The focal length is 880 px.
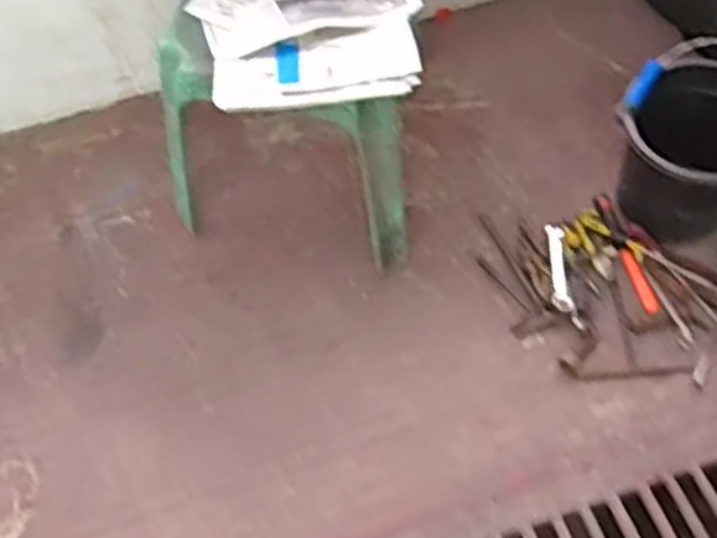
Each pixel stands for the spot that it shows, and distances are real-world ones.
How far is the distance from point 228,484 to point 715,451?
0.788 m

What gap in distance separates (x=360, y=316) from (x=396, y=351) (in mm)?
96

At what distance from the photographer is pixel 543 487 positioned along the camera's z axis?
4.626 feet

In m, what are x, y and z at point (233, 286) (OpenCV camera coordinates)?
(-0.233, 0.034, 1.641)

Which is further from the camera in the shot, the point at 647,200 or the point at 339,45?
the point at 647,200

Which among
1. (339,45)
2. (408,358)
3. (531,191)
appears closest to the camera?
(339,45)

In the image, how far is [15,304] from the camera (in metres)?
1.635

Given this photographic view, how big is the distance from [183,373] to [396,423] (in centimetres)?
39.3

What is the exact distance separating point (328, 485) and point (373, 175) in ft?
1.644

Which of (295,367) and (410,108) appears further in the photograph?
(410,108)

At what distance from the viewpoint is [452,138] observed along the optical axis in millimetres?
1792

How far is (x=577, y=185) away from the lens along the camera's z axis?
5.696 feet

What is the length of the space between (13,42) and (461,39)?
0.922 m

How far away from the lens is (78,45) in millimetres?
1751

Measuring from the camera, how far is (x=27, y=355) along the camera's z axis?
1.566 metres

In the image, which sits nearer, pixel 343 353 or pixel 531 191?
pixel 343 353

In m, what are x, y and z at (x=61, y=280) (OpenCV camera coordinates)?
(-0.565, 0.022, 1.662)

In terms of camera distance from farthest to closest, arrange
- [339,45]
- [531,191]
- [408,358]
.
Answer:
[531,191]
[408,358]
[339,45]

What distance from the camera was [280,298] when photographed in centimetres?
161.7

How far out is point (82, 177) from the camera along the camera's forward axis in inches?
70.58

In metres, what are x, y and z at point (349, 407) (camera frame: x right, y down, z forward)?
(-0.014, 0.227, 1.454)

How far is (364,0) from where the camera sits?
1424 millimetres

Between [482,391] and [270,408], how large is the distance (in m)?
0.356
